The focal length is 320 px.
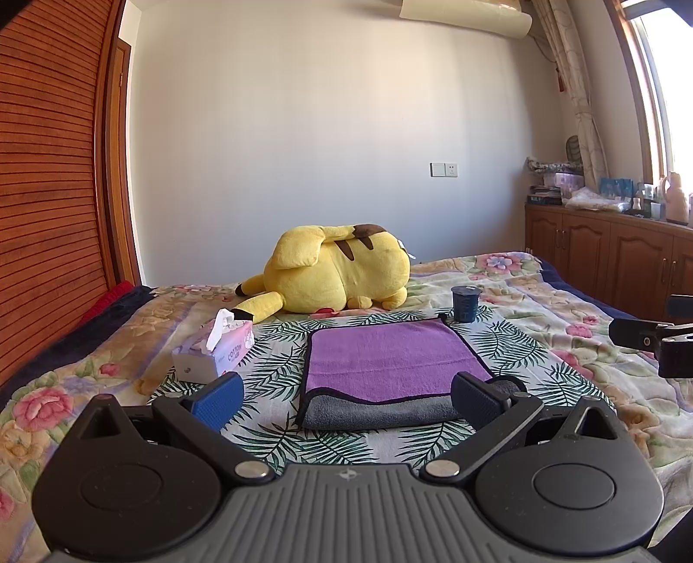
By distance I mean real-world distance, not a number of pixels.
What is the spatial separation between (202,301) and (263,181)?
104.3 centimetres

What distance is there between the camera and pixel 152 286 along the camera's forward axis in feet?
5.95

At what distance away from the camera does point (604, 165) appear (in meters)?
1.33

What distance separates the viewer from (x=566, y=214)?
4.683 feet

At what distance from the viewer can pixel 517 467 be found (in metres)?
0.06

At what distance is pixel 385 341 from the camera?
0.59 metres

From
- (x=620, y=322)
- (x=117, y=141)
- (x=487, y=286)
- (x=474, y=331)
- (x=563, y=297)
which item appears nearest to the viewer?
(x=620, y=322)

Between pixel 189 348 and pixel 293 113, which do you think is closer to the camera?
pixel 189 348

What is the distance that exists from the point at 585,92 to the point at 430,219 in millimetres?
1351

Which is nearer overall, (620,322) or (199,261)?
(620,322)

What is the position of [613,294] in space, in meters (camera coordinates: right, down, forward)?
(1.237, -0.024, 1.142)

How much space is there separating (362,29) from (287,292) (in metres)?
1.75

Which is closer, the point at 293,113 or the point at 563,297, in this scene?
the point at 563,297

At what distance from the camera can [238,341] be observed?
0.53 meters

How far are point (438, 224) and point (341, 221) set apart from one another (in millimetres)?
575

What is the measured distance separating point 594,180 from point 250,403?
6.580 feet

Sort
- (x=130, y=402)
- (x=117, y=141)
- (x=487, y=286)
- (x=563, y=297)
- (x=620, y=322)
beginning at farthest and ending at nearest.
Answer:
(x=117, y=141)
(x=487, y=286)
(x=563, y=297)
(x=130, y=402)
(x=620, y=322)

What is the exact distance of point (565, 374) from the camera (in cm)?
42.4

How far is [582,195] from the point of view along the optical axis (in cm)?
134.4

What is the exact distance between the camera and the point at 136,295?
847 mm

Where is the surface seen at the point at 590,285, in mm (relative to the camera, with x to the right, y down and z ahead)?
(1222, -74, 1304)

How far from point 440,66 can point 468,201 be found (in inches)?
34.82

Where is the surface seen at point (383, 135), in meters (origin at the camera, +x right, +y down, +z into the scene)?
(0.186, -0.937, 1.664)
